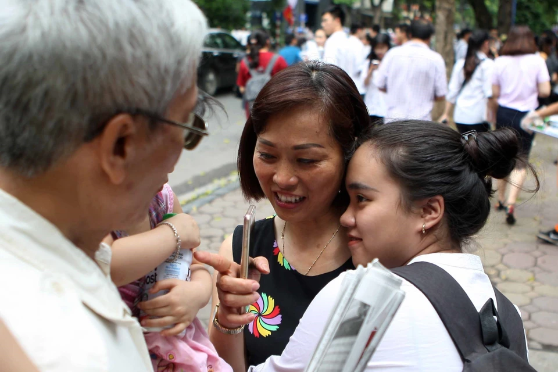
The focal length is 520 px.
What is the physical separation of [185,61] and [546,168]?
8333 mm

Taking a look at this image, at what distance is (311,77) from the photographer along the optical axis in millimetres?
1771

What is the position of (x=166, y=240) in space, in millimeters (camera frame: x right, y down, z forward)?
(-285, 139, 1325)

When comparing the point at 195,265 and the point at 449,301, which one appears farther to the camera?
the point at 195,265

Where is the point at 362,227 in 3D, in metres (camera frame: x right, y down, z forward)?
(0.25, 0.13, 1.58)

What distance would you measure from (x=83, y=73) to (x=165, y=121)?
0.16 metres

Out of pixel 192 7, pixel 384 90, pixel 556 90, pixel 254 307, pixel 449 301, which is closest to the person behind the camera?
pixel 192 7

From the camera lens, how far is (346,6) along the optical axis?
37750 mm

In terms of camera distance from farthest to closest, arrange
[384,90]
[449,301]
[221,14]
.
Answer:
[221,14] → [384,90] → [449,301]

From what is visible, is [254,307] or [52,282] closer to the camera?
[52,282]

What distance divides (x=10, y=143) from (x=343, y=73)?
1.26 m

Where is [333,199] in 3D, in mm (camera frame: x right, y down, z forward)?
(195, 49, 1876)

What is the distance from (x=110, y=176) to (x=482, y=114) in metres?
6.16

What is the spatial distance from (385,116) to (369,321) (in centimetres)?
582

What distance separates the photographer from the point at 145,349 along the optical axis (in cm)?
96

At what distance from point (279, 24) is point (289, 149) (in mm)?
26003

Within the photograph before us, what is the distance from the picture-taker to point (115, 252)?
4.01 feet

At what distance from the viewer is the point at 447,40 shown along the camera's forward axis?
1084cm

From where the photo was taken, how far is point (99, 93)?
77 centimetres

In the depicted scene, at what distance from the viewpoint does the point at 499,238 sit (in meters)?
5.28

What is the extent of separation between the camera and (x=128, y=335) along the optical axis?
0.91 meters

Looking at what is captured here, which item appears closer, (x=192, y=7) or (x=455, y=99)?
(x=192, y=7)

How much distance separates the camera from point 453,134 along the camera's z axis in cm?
165
